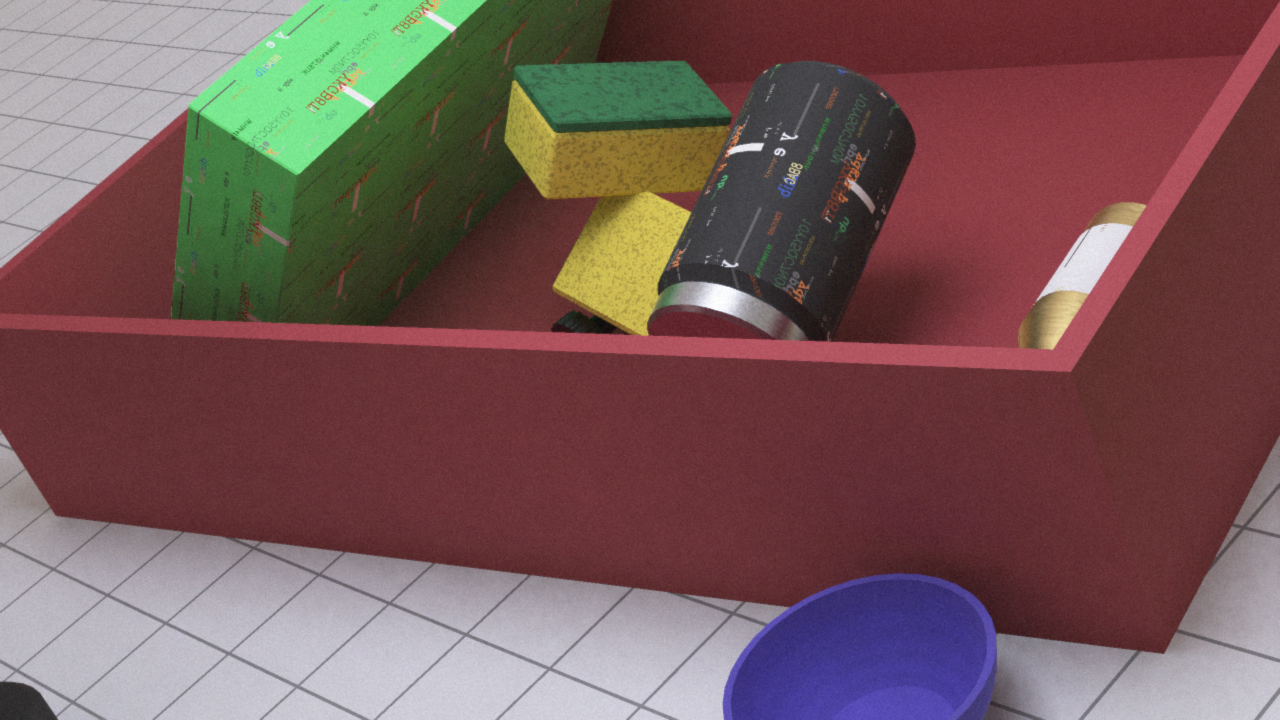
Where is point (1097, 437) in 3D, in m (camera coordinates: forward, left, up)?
(0.702, -0.145, -0.024)

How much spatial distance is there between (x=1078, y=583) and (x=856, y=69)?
49.4 centimetres

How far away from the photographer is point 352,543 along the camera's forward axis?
0.980m

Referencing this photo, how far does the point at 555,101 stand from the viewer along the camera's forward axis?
3.188 ft

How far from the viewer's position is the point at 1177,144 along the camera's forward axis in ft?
3.298

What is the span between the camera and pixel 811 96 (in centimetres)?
90.2

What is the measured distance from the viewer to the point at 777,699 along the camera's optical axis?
2.528 ft

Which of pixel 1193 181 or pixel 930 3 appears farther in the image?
pixel 930 3

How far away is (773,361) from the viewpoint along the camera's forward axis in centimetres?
75.6

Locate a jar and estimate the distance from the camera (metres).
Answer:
(788, 209), 0.876 metres

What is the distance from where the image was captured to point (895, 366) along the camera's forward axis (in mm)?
726

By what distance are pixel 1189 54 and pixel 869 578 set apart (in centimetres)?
40.8

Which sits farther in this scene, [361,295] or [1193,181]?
[361,295]

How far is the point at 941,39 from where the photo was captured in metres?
1.139

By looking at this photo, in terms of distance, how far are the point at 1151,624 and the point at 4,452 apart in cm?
69.0

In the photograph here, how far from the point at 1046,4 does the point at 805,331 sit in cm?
30.4

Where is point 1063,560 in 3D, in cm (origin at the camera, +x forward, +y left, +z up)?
(74.2, -14.2, -6.7)

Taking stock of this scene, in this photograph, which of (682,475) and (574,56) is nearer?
(682,475)
